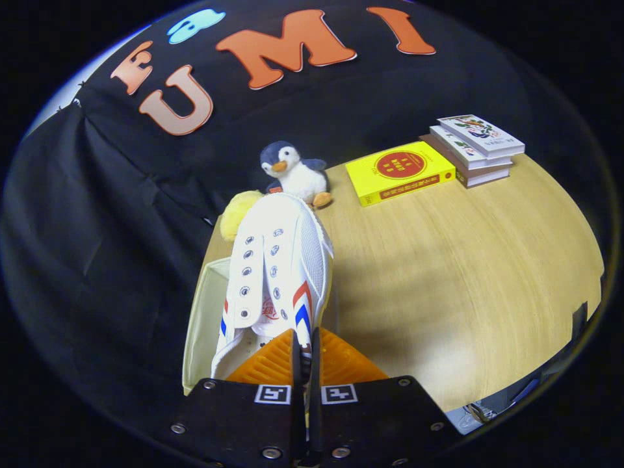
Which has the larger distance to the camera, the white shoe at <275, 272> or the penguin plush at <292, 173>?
the penguin plush
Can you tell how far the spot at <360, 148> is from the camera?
around 70.9 centimeters
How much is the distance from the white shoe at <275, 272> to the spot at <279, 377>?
around 8.8 centimeters
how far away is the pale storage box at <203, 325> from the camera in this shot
around 28.2 centimeters
